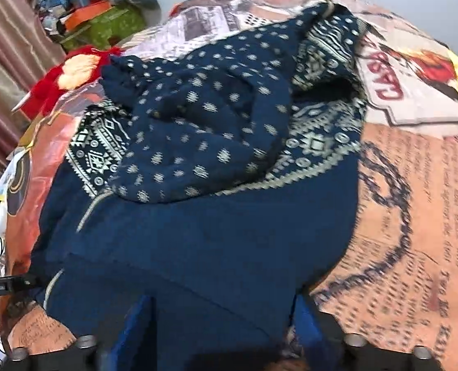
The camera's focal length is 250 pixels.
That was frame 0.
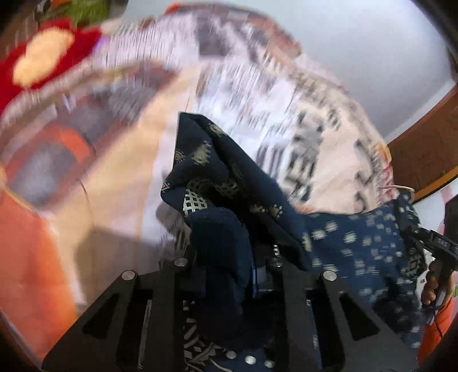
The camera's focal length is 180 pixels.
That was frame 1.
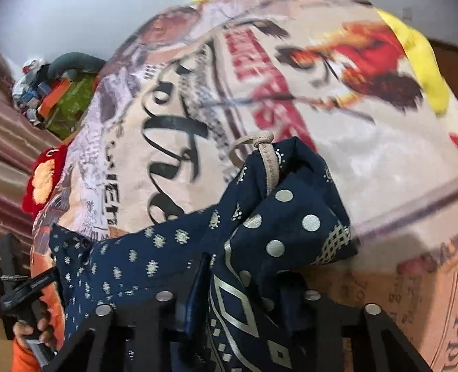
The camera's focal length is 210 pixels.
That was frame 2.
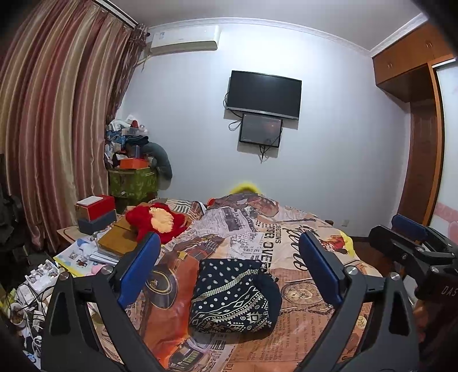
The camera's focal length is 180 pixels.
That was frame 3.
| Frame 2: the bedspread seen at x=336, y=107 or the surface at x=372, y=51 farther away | the surface at x=372, y=51 |
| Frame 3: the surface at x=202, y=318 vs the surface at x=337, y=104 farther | the surface at x=337, y=104 |
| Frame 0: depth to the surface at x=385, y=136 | 0.22 m |
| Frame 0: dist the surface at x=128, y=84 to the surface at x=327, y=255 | 0.40 m |
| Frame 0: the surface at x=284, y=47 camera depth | 0.29 m |
